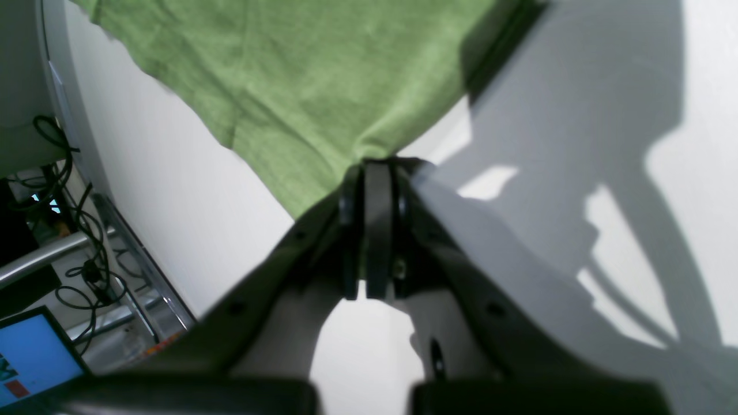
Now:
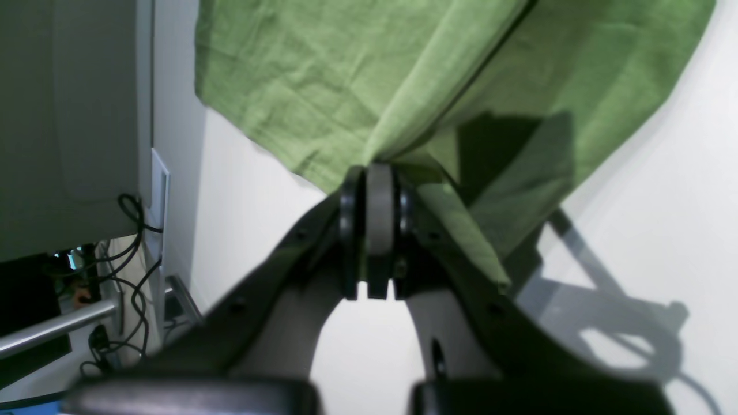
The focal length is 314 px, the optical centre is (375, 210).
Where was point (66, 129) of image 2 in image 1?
out of view
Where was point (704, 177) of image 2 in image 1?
out of view
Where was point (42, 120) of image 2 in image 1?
out of view
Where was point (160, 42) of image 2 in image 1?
out of view
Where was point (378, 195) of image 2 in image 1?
moved
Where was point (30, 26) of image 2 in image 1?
out of view
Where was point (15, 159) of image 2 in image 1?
out of view
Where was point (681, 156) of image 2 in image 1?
out of view
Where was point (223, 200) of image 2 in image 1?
out of view
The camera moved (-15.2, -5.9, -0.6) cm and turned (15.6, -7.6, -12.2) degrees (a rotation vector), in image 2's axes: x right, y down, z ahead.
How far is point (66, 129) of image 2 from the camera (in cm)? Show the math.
In image 1: out of view, so can't triangulate
Estimated depth ≈ 45.2 cm
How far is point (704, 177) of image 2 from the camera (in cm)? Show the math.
In image 1: out of view, so can't triangulate
Estimated depth ≈ 10.8 cm
